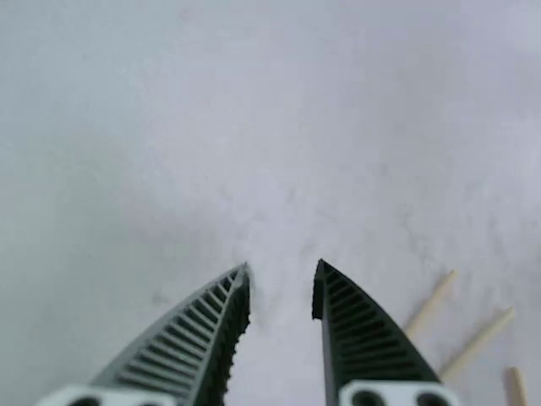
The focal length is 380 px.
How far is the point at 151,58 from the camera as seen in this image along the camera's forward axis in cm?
25.1

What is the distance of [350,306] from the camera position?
10.2 cm

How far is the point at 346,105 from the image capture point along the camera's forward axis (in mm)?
235

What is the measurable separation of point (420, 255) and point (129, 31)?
9.10 inches

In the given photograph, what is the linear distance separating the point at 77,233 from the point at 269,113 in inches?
5.19

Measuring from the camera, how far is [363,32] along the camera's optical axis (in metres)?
0.252

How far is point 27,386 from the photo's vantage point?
19.5 cm

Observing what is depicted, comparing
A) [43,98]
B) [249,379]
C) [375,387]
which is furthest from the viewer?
[43,98]

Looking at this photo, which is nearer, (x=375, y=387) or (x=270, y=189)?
(x=375, y=387)

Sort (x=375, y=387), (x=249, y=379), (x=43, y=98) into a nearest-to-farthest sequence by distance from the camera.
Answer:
1. (x=375, y=387)
2. (x=249, y=379)
3. (x=43, y=98)

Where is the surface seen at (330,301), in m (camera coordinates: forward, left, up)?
(0.106, -0.019, -0.028)

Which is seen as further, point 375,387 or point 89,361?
point 89,361

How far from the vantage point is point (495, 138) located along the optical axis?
0.225 metres

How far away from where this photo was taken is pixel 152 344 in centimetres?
8.9

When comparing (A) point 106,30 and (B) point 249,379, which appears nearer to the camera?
(B) point 249,379

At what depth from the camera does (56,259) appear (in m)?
0.214

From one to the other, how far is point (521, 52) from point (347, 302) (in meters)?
0.230

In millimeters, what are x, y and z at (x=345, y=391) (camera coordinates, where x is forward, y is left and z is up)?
(74, -16, -37)

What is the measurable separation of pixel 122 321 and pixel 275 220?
0.319ft

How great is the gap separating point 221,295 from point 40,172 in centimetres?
17.6

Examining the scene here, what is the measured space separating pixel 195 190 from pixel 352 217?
0.091 metres

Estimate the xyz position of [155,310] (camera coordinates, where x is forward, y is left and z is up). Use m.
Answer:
(0.204, 0.057, -0.059)

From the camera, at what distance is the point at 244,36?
25.4 centimetres
